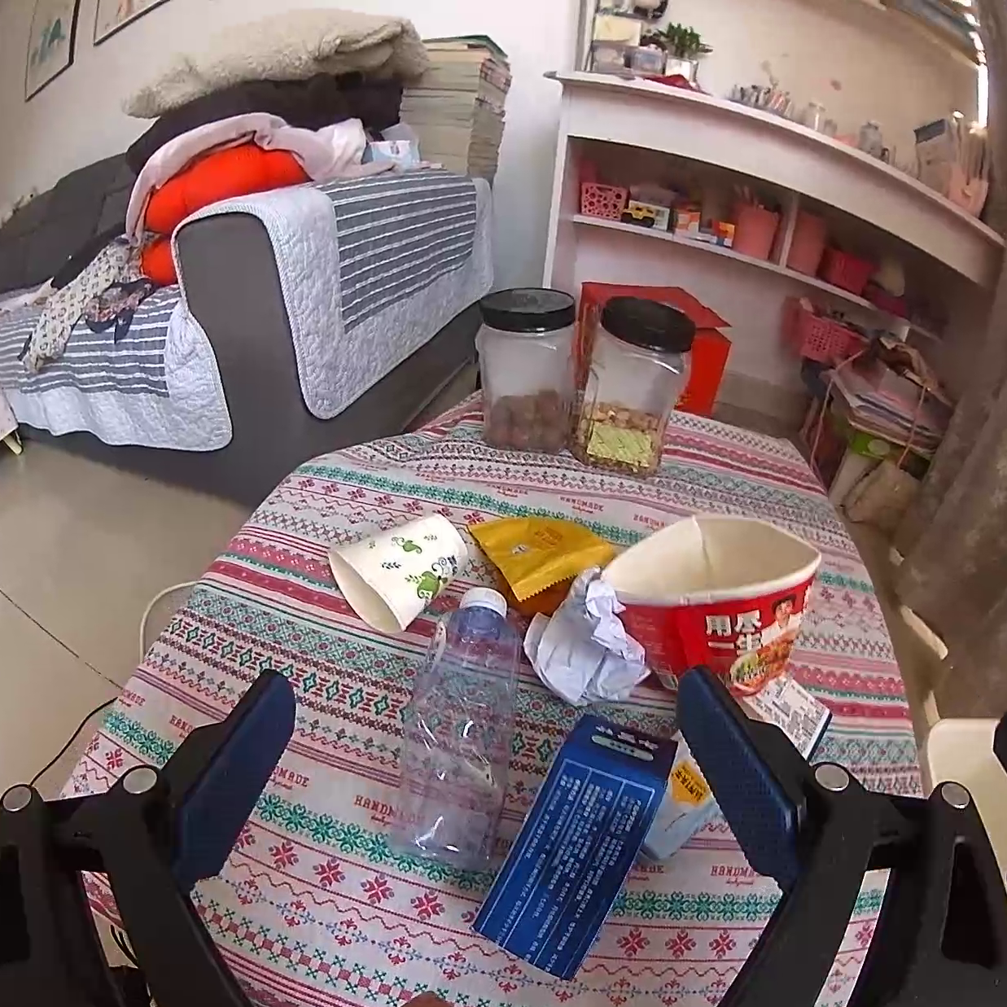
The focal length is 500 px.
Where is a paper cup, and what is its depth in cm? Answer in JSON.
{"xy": [399, 571], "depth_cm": 33.1}
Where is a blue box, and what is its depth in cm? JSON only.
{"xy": [578, 831], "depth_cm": 19.8}
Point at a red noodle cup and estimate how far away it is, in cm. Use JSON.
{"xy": [720, 607], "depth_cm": 25.1}
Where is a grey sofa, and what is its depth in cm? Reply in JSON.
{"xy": [236, 310], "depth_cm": 52.7}
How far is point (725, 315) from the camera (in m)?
1.123
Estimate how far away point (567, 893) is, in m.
0.183
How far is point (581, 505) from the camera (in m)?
0.462
